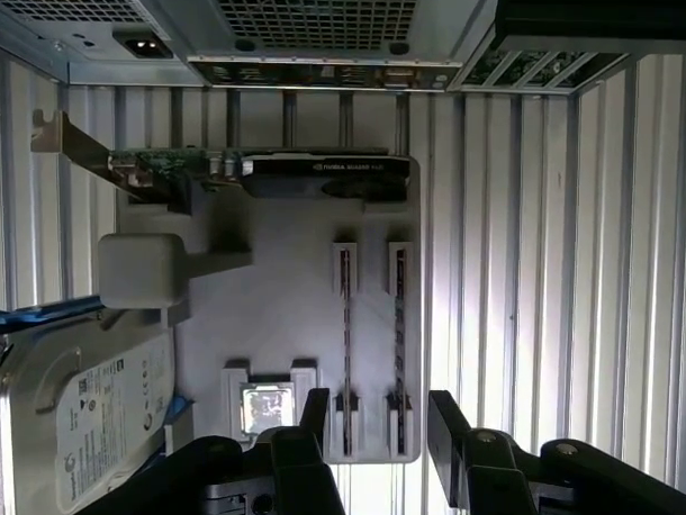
The estimated distance from the metal bracket at <83, 148> to the silver hard drive at <79, 423> is 5 in.
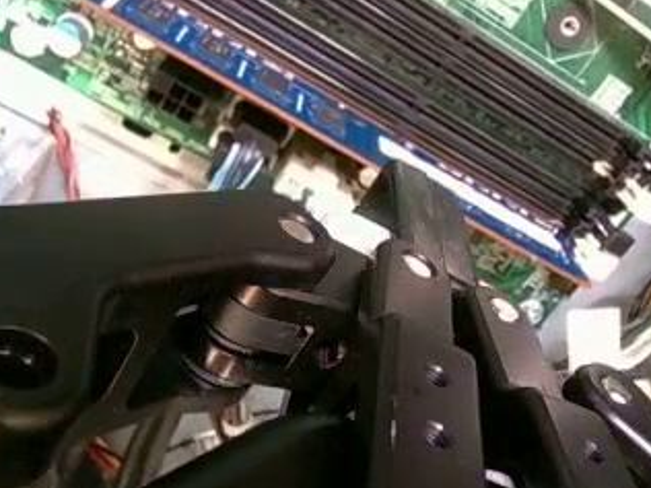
The estimated distance from the point at <307, 451> to the ram at <318, 106> is 5 in.
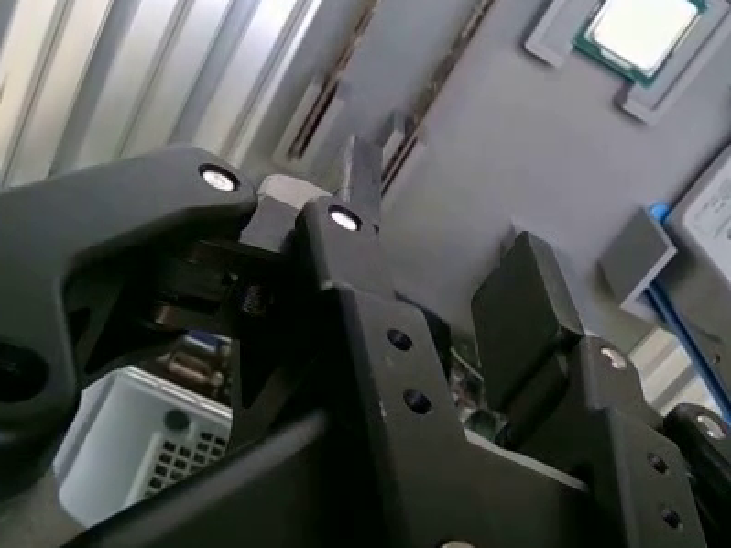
The estimated distance from the point at <391, 184> to the ram at <442, 8> is 3 in.
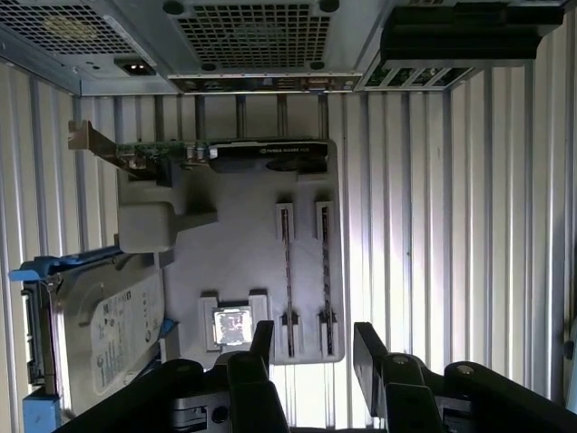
The estimated distance from the ram at <285, 271> to the point at <410, 25> is 9 in.
